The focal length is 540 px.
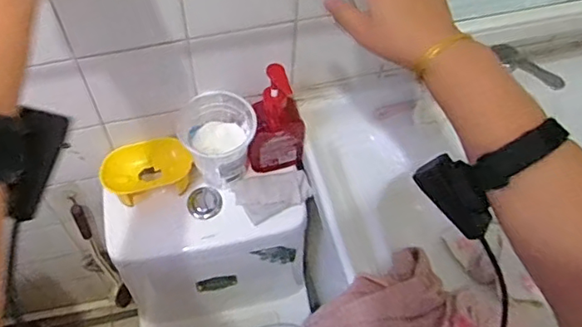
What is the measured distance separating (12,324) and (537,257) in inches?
59.33

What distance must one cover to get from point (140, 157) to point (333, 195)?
33.3cm

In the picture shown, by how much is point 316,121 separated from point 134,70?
323mm

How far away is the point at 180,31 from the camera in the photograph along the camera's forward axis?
0.708m

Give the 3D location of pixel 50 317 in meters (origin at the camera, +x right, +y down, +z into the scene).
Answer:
(-0.691, 0.437, 1.517)

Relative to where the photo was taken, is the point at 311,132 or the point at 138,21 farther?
the point at 311,132

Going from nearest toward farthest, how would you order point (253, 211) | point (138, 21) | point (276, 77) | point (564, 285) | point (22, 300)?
point (564, 285), point (138, 21), point (276, 77), point (253, 211), point (22, 300)

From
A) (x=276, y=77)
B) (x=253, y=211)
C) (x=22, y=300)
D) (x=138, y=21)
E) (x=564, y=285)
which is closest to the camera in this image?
(x=564, y=285)

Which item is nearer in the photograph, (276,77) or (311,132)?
(276,77)

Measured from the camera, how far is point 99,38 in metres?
0.690

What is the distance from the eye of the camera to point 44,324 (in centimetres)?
158.2

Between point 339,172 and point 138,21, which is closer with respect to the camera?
point 138,21

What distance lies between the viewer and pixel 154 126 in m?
0.904

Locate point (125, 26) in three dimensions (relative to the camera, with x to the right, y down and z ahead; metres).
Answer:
(-0.222, -0.183, 0.685)

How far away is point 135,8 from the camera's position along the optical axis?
2.184ft

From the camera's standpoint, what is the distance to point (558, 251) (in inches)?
16.50

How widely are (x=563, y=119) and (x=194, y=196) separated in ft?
2.302

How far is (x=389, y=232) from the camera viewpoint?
3.121ft

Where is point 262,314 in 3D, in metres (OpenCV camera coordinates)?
(-0.066, 0.315, 1.167)

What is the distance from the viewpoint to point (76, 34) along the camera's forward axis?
26.44 inches

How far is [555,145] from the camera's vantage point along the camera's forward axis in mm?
424

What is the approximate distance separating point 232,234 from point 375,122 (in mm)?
328

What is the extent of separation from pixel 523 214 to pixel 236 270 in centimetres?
78.8
